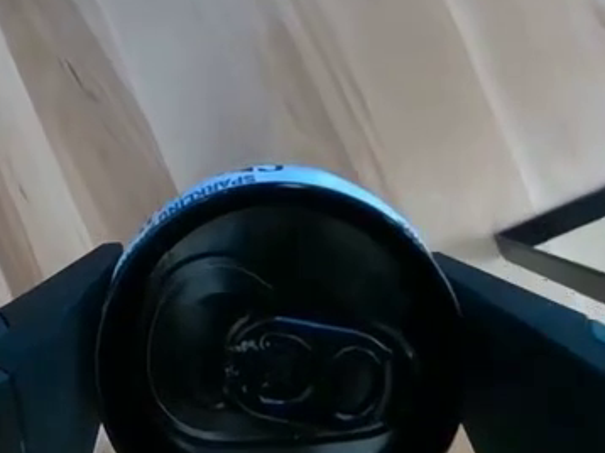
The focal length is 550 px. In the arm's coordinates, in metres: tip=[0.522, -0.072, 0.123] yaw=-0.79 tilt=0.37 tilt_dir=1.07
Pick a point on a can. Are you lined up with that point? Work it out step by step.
Can: at (277, 322)
Spot straight below the gripper: (286, 270)
Offset right in the picture ≈ -0.001 m
Offset up in the picture ≈ -0.002 m
Picture right, in the arm's axes = (cos(yaw), sin(yaw)) = (cos(-0.79), sin(-0.79)) = (0.704, -0.710)
Picture up, in the arm's axes = (-sin(yaw), cos(yaw)) = (0.710, 0.704)
Move = offset right × picture right + offset up × picture up = -0.001 × (0.704, -0.710) + (-0.002) × (0.710, 0.704) = (-0.002, -0.001) m
Goal = tip + move = (0.522, -0.072) + (-0.002, -0.001) = (0.520, -0.073) m
Distance to move = √((-0.002)² + (-0.001)²) = 0.002 m
Lined up (within 0.02 m)? 0.002 < 0.02, so yes
